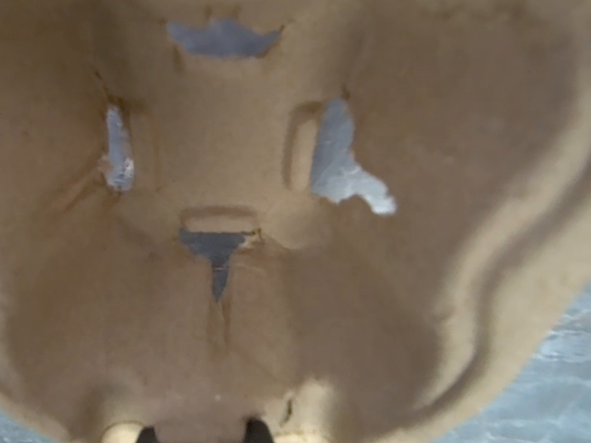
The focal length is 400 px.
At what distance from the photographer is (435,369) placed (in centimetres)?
8.4

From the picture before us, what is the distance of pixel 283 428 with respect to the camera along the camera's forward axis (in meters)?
0.092

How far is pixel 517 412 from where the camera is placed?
16.6cm

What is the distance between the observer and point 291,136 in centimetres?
10.6

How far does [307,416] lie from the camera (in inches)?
3.67

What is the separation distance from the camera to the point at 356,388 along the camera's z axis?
93 millimetres

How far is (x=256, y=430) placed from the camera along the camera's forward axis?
0.287ft

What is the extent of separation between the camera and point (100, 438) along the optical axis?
3.19 inches

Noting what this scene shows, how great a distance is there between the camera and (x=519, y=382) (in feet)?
0.525
